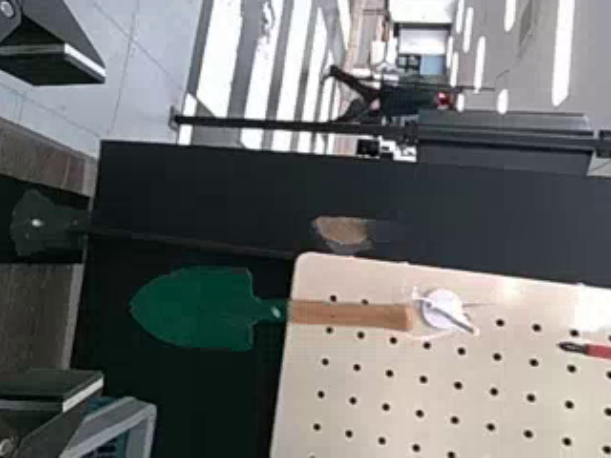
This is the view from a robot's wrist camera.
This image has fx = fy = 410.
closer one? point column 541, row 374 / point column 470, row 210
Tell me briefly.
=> Closer: point column 541, row 374
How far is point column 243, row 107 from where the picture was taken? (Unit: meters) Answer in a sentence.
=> It's roughly 2.40 metres from the lens.
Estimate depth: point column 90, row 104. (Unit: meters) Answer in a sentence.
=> Its depth is about 1.42 metres.
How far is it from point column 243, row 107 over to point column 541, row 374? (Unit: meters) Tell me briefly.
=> About 2.29 metres, straight-line.
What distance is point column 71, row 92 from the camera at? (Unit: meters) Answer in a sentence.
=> I'd say 1.33 metres.
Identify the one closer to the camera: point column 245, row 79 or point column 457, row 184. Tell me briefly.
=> Point column 457, row 184, by the look of it.
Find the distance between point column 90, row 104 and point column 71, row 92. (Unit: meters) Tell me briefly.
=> Around 0.09 metres, point to point.
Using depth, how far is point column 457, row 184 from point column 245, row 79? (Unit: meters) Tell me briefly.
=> roughly 2.22 metres
